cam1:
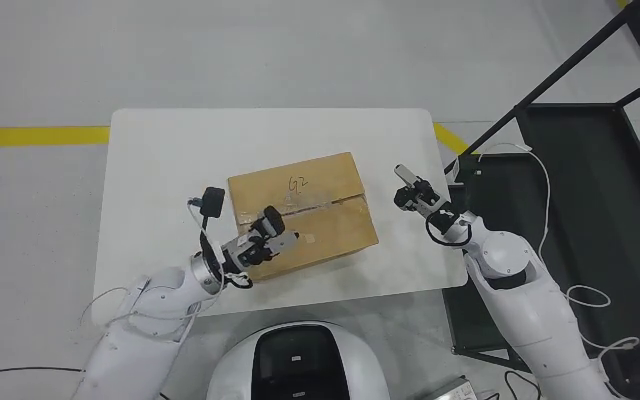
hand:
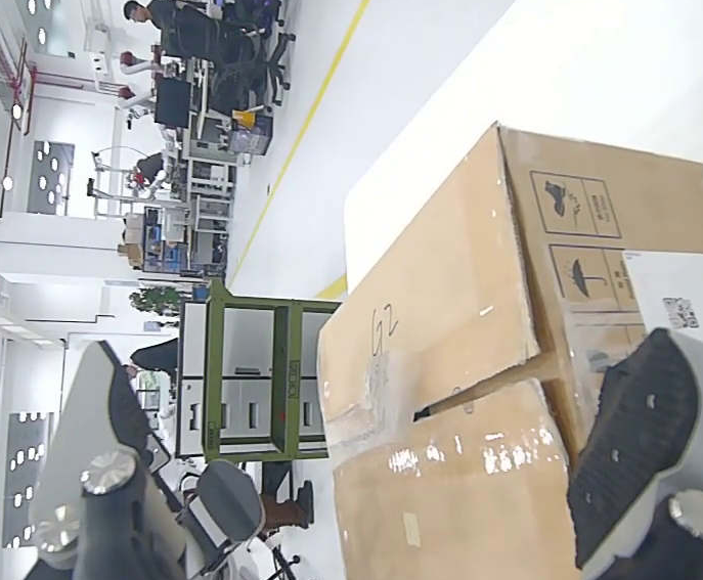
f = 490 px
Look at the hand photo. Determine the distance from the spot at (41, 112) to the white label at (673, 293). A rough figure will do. roughly 679 cm
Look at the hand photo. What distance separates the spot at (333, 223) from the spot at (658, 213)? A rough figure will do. roughly 282 cm
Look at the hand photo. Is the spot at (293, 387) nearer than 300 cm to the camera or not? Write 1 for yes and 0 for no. 1
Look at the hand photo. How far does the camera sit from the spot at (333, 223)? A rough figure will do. roughly 304 cm
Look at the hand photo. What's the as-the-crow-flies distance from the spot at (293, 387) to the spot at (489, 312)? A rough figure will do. roughly 175 cm
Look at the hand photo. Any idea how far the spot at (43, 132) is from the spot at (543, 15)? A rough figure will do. roughly 652 cm
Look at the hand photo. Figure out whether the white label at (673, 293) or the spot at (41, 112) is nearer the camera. the white label at (673, 293)
